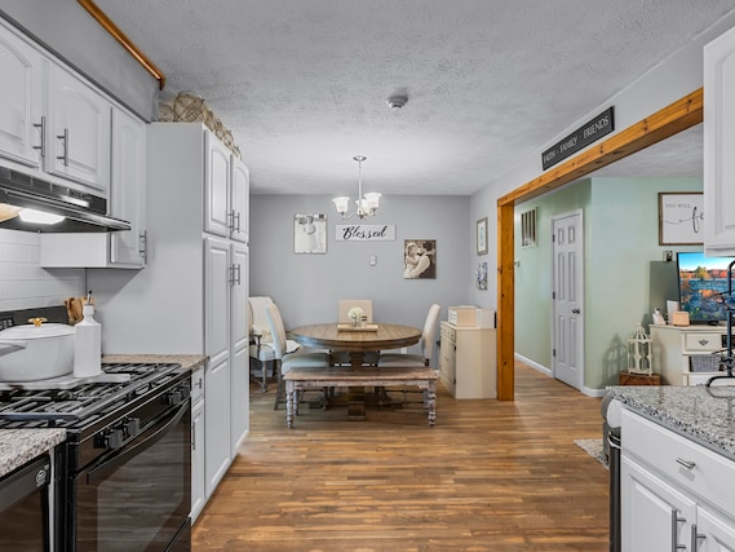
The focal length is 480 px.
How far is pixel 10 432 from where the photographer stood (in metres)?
1.25

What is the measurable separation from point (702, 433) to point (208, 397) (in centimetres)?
215

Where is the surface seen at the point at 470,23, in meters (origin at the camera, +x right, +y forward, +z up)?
(0.46, 2.12, 1.12)

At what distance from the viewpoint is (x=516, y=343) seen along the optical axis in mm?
7130

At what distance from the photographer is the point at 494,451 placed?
3.41m

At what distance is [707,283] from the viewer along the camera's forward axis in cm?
484

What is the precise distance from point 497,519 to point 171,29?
2.86 m

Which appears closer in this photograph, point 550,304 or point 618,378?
point 618,378

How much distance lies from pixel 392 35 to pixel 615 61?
47.2 inches

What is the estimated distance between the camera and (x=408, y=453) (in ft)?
11.1

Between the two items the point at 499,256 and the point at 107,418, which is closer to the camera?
the point at 107,418

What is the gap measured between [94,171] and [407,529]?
7.26 ft

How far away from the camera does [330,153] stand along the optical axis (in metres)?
4.27

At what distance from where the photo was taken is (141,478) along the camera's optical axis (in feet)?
5.39

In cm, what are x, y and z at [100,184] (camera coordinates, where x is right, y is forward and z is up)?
(-116, 207, 40)

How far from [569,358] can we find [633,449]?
162 inches

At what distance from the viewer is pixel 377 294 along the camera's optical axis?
6.32 metres

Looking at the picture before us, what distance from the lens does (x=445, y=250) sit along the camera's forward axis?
639cm

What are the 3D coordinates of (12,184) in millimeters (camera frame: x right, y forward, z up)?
(-1004, 1346, 259)

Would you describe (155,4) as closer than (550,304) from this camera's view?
Yes

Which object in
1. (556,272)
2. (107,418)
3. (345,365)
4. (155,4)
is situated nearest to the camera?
(107,418)

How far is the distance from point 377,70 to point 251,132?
1438 millimetres

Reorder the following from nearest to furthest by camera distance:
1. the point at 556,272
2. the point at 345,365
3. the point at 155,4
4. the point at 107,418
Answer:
the point at 107,418 < the point at 155,4 < the point at 345,365 < the point at 556,272
